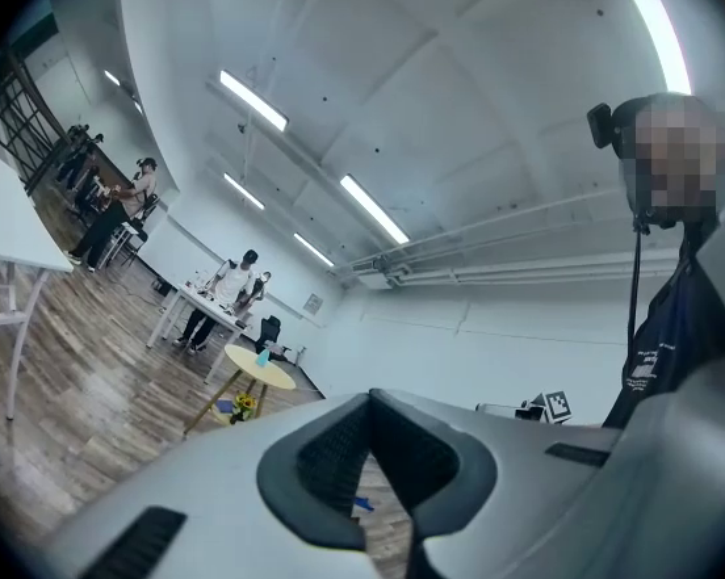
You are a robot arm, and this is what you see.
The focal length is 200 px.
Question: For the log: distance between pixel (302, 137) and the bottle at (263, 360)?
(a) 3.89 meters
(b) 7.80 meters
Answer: a

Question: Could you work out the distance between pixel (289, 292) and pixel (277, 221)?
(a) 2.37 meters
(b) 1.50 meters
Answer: a

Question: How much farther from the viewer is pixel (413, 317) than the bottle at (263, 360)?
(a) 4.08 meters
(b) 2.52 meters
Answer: b

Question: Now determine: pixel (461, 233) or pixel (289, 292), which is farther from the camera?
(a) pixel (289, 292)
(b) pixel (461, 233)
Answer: a

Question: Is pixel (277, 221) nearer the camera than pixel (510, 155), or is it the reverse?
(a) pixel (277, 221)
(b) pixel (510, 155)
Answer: b

